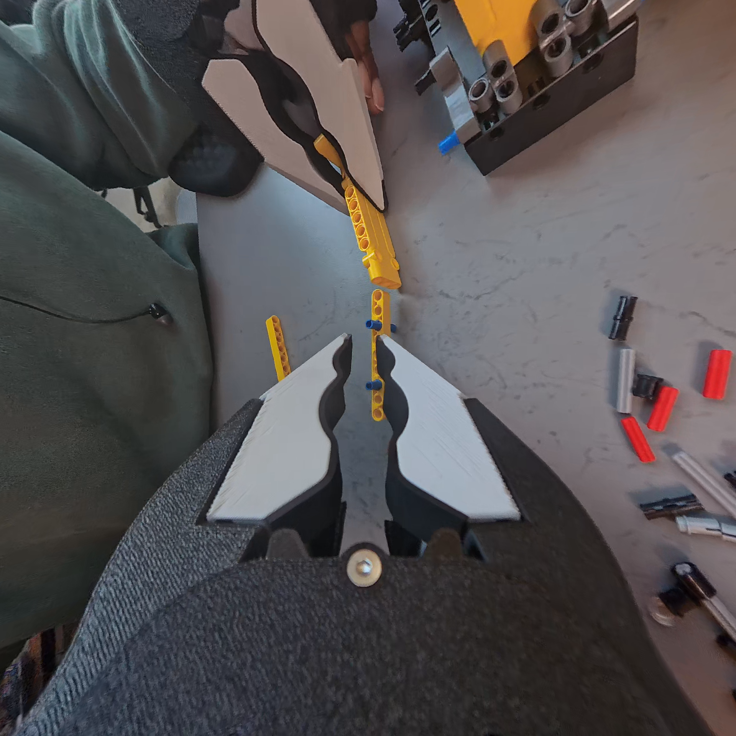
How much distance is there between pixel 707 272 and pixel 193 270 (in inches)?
14.00

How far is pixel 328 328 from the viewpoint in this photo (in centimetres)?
21.3

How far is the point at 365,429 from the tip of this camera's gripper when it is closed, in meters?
0.066

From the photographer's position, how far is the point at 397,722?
0.037m

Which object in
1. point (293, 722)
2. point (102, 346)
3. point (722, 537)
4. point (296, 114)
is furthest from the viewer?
point (102, 346)

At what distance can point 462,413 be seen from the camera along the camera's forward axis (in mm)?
90

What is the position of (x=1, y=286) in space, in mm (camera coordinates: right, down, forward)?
(-255, -57, 214)

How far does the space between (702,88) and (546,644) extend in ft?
0.556

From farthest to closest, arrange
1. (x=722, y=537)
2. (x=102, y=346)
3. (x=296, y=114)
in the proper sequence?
(x=102, y=346)
(x=296, y=114)
(x=722, y=537)

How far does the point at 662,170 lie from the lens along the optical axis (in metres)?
0.110

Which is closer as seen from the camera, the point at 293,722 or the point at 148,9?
the point at 293,722

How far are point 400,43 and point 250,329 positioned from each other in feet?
0.692

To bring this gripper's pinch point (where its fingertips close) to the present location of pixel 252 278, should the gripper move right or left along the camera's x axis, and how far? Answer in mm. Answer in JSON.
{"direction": "left", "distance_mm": 101}

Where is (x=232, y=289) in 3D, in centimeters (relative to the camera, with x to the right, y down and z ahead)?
(-12.6, -7.3, 28.8)

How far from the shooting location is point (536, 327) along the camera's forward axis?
0.441 ft

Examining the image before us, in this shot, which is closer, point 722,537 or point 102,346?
point 722,537

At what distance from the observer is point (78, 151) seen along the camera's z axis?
309 millimetres

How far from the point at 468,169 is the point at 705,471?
154mm

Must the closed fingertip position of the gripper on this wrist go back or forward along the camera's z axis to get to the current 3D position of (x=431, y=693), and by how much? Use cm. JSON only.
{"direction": "back", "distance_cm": 11.3}

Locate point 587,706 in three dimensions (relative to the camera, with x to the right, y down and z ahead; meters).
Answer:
(0.027, 0.042, 0.038)

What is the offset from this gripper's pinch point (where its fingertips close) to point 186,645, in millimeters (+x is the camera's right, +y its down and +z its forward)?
(-25, 53, -110)

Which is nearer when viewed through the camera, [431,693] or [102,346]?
[431,693]

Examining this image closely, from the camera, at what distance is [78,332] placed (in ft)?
0.794

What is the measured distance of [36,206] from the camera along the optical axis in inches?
9.47

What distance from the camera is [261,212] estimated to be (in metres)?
0.260

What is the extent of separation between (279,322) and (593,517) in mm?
222

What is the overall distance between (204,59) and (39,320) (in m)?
0.213
